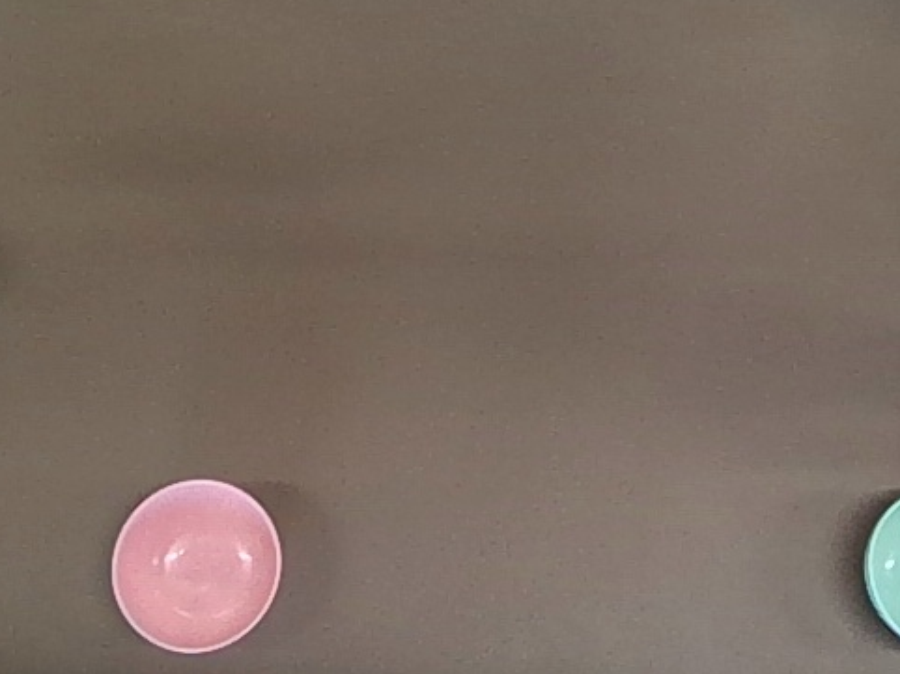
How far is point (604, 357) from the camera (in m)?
1.082
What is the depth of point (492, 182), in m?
1.129
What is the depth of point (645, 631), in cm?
100.6
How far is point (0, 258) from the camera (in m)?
1.108
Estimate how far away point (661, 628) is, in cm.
100.7
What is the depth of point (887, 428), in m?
1.057
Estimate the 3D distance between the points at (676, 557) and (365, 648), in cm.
27.2
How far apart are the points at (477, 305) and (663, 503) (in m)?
0.236
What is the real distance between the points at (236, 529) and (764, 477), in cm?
45.2
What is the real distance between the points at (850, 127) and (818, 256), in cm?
13.7
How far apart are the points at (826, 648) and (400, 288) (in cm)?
47.0
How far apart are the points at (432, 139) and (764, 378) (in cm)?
37.3
